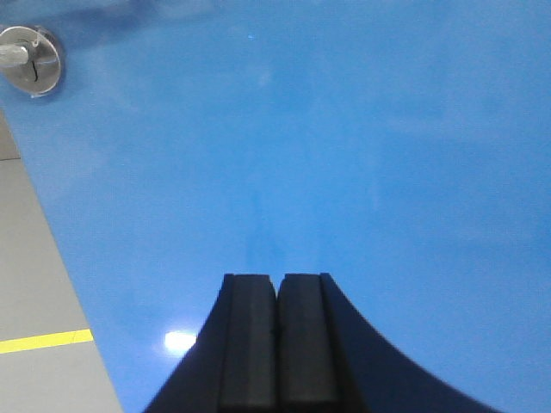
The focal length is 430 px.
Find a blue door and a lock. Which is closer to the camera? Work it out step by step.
Blue door: at (327, 146), depth ≈ 38.9 cm
Lock: at (34, 63), depth ≈ 34.1 cm
Compare the depths: 34.1 < 38.9
Answer: lock
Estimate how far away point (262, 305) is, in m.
0.10
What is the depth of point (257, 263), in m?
0.45
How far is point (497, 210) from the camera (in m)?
0.42
